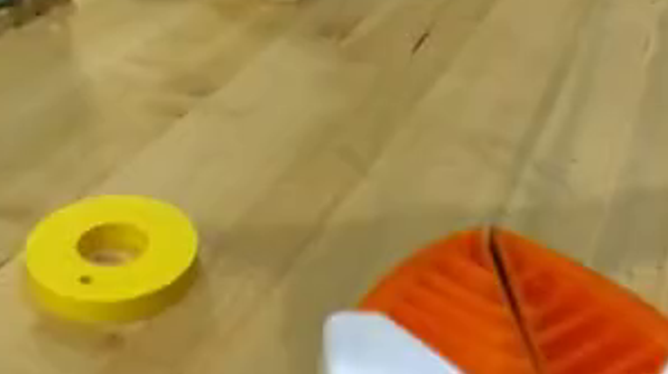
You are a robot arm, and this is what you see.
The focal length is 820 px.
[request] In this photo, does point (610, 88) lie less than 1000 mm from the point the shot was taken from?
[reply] Yep.
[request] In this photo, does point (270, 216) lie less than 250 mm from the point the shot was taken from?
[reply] Nope.
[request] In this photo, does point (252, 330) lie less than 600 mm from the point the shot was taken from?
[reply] Yep.
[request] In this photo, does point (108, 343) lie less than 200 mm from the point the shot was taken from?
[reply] Nope.
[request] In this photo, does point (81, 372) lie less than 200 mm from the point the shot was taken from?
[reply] Nope.
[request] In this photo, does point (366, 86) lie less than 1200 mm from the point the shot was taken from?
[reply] Yep.
